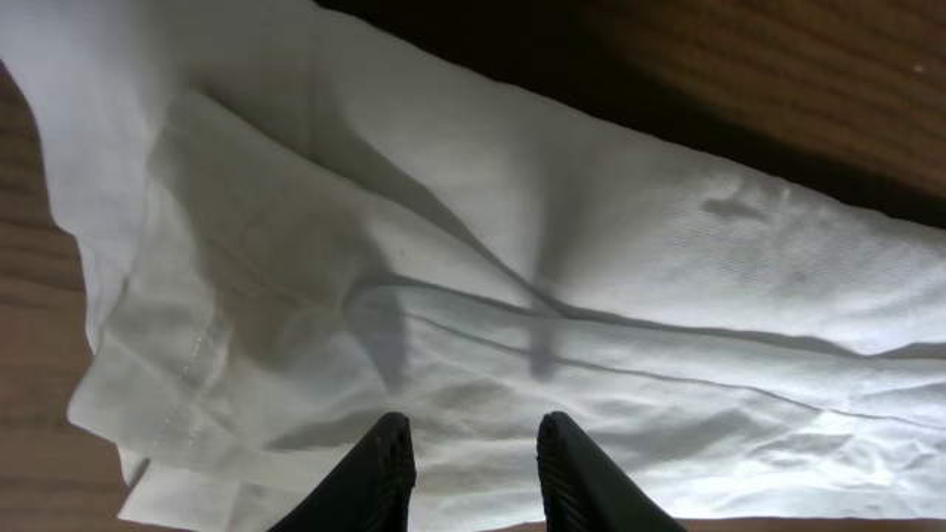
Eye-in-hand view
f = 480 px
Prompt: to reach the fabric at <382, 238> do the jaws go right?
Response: No.

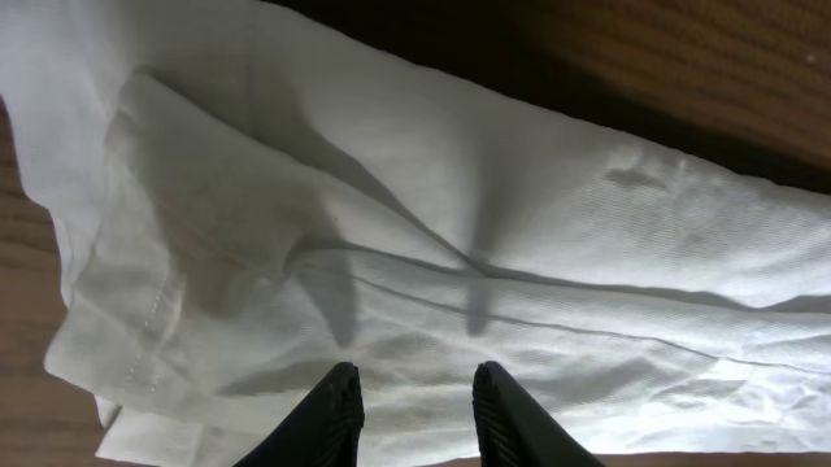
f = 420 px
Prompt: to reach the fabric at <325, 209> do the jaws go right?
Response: No.

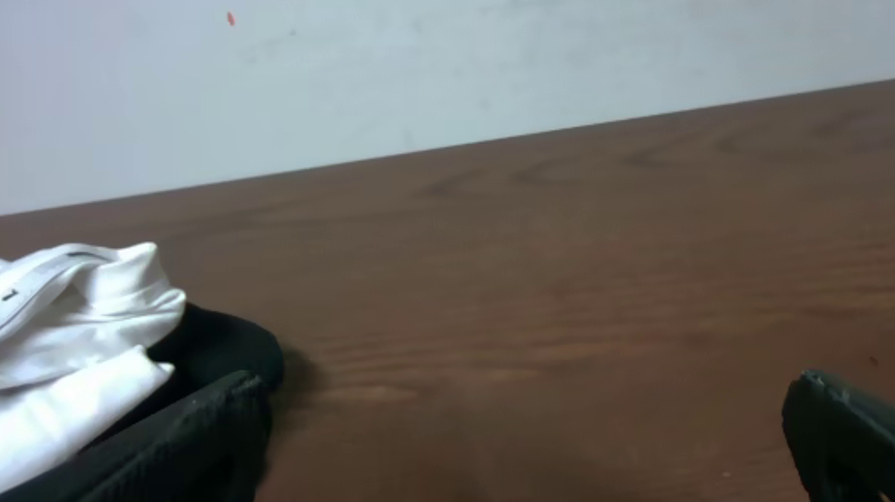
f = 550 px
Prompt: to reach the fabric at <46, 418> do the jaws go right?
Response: No.

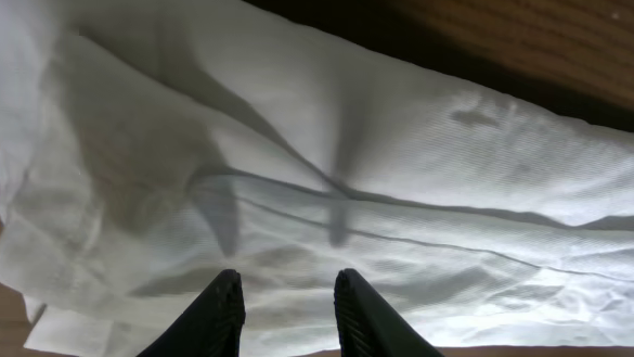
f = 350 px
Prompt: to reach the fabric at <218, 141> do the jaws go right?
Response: No.

